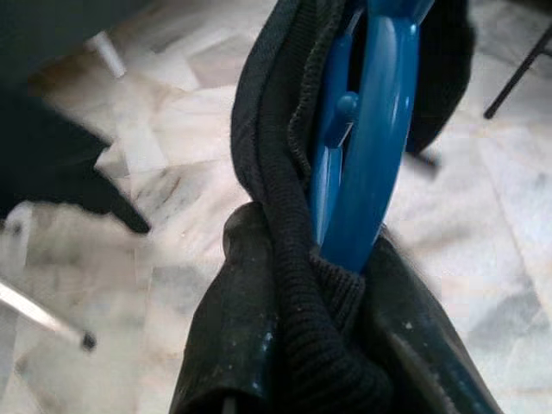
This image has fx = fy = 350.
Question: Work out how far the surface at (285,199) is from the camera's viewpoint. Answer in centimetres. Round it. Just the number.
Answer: 8

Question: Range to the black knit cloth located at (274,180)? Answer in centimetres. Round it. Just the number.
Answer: 8

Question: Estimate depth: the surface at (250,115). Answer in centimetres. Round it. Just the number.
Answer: 9

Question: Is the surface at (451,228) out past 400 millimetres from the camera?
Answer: yes

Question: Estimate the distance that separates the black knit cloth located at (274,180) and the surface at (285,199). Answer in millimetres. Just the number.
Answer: 8

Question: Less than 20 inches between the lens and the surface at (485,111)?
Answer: no

